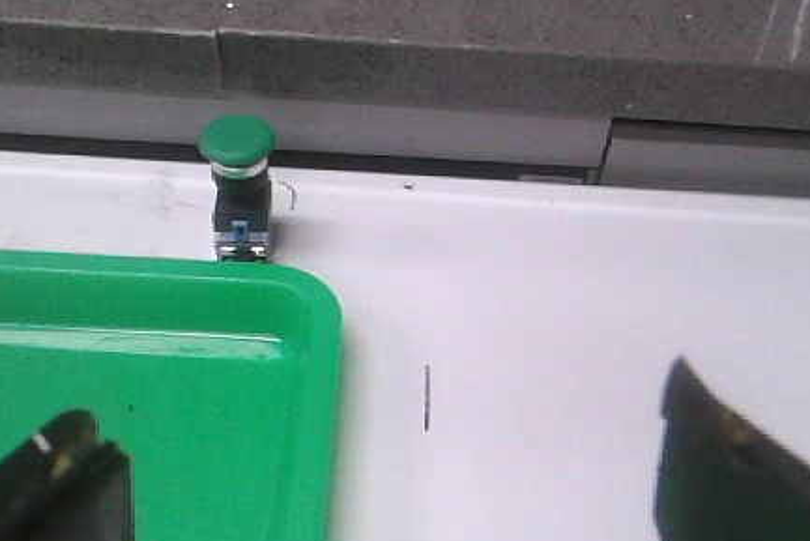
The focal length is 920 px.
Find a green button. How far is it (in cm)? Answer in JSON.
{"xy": [234, 141], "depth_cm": 45.5}
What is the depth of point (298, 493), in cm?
36.6
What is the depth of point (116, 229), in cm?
51.6
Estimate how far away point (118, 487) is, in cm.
11.3
